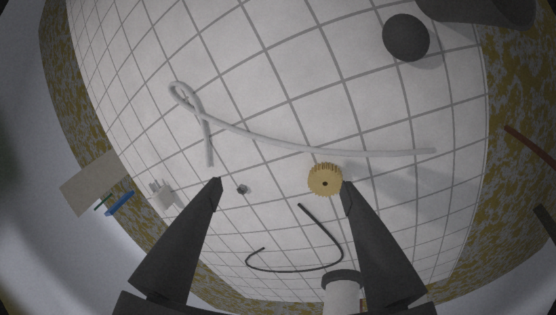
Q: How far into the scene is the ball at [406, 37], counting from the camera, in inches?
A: About 4.0 inches.
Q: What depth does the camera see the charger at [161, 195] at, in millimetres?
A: About 286 millimetres.
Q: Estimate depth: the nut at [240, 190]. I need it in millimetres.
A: About 262 millimetres.
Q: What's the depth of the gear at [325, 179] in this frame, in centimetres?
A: About 20.8 centimetres.
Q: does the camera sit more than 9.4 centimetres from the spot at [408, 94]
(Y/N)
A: Y.
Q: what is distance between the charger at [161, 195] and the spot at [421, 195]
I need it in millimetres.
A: About 396 millimetres.
